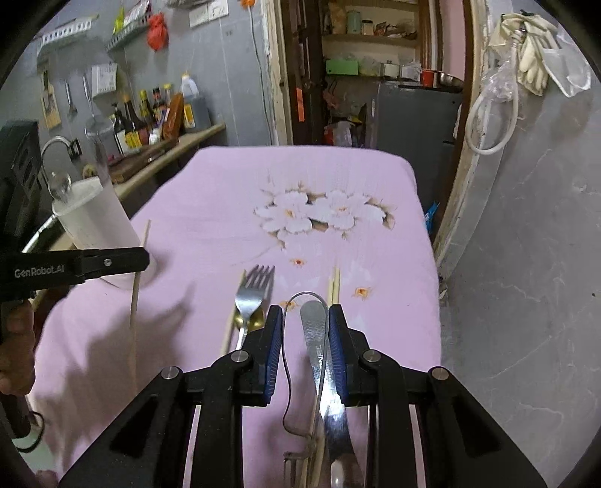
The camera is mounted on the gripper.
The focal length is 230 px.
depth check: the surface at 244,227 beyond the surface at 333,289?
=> yes
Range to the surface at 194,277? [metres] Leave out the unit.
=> 0.235
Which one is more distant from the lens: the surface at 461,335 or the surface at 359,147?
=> surface at 359,147
